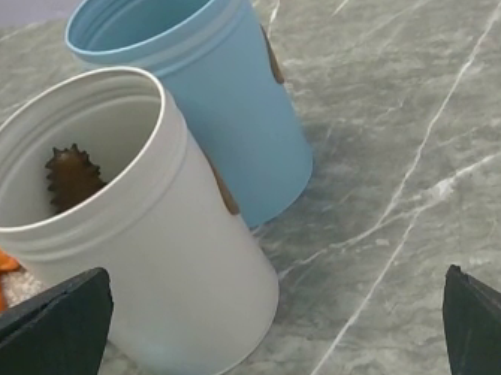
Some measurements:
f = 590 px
Of the white cup at pixel (195, 286) and the blue cup at pixel (201, 17), the manipulator's fingertips sit nearer to the white cup.
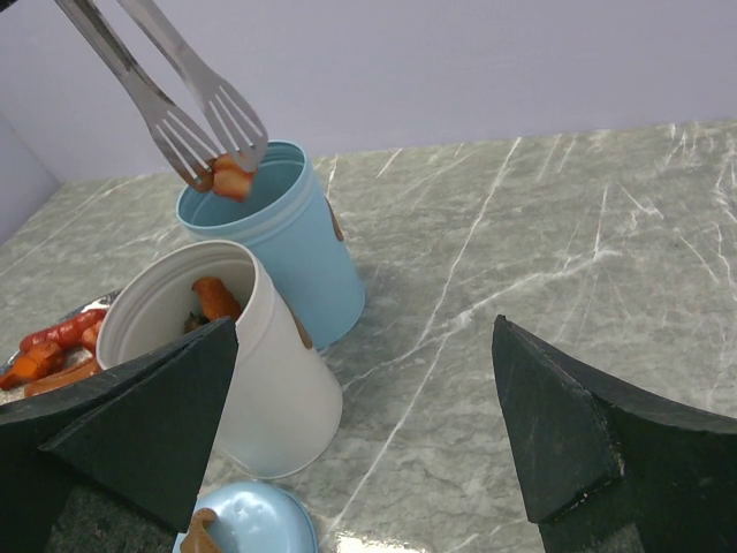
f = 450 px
Of the blue lid and the white container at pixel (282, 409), the manipulator's fingertips sit nearer to the white container.
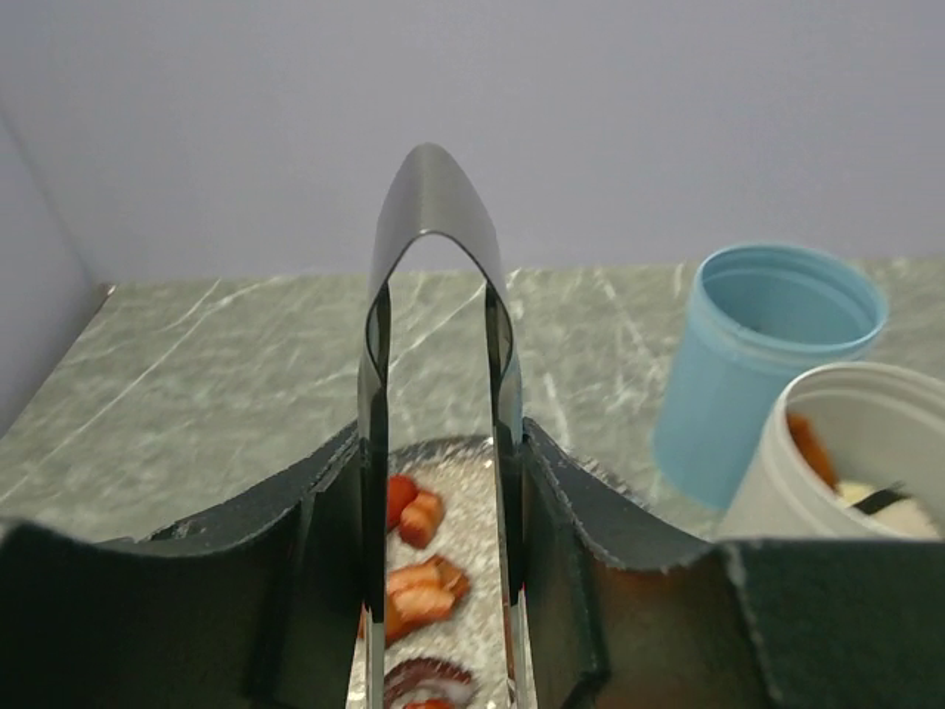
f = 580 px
Of the food at pixel (451, 686) and the white cup at pixel (874, 414), the manipulator's fingertips sit nearer to the food.
